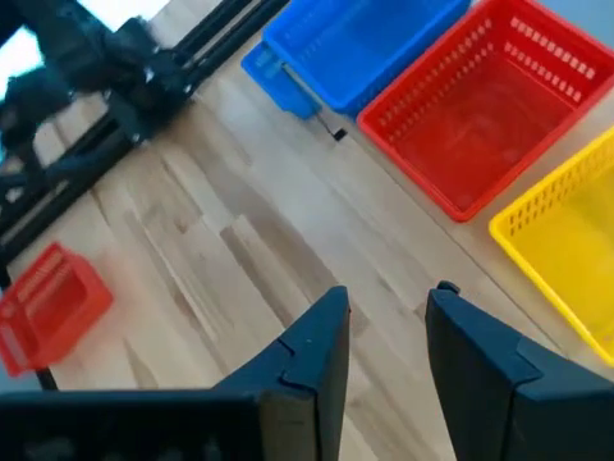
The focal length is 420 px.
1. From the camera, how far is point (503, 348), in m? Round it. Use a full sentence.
In camera coordinates, point (503, 348) has a depth of 0.07 metres.
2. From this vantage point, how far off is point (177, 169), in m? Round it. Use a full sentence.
The photo places point (177, 169) at a depth of 0.64 metres.
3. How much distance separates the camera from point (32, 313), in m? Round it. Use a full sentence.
Point (32, 313) lies at roughly 0.64 metres from the camera.
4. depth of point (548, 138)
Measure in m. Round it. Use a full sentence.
The camera sees point (548, 138) at a depth of 0.26 metres.
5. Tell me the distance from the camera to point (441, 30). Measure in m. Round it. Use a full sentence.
The camera sees point (441, 30) at a depth of 0.33 metres.
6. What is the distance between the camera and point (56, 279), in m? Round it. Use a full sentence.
Looking through the camera, point (56, 279) is about 0.63 metres away.
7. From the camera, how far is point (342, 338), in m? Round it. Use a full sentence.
In this image, the depth of point (342, 338) is roughly 0.08 metres.
